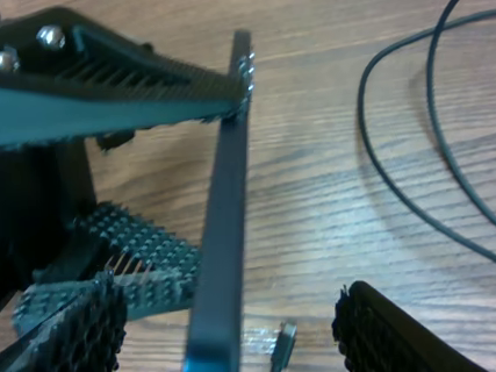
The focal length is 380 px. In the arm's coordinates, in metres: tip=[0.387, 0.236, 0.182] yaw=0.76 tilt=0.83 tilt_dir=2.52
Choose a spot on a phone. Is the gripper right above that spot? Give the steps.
Phone: pixel (222, 187)
Spot straight below the gripper: (239, 299)
Offset right in the image ~ 0.001 m
Offset up in the image ~ 0.023 m
Image right, in the arm's axes = (cos(yaw), sin(yaw)) = (cos(0.76), sin(0.76)) = (0.725, 0.689)
Image up, in the arm's axes = (-sin(yaw), cos(yaw)) = (-0.689, 0.725)
Move = offset right * image right + offset up * image up = 0.001 * (0.725, 0.689) + 0.023 * (-0.689, 0.725) = (-0.015, 0.017) m
Target = tip + move = (0.387, 0.236) + (-0.015, 0.017) = (0.372, 0.253) m
Distance to move = sqrt((-0.015)**2 + 0.017**2) = 0.023 m
Lined up (within 0.02 m)? 0.023 >= 0.02, so no
